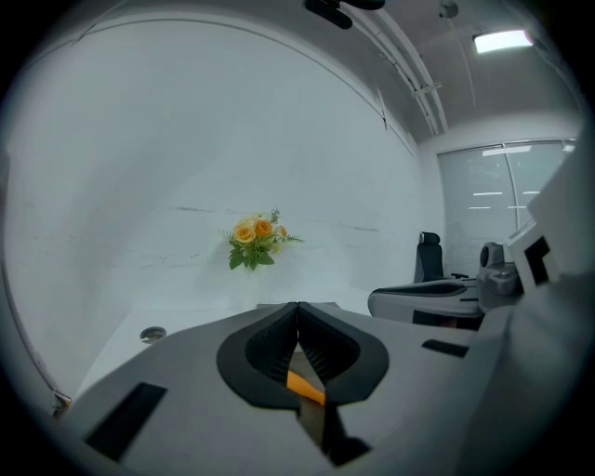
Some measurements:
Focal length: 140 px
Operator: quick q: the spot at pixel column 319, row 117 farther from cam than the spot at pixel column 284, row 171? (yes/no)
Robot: Yes.
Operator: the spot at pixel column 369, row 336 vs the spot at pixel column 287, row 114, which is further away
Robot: The spot at pixel column 287, row 114.
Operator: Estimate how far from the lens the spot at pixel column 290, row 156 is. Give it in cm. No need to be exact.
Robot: Roughly 48 cm.
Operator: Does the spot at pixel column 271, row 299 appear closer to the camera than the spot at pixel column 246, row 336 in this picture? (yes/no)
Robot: No.
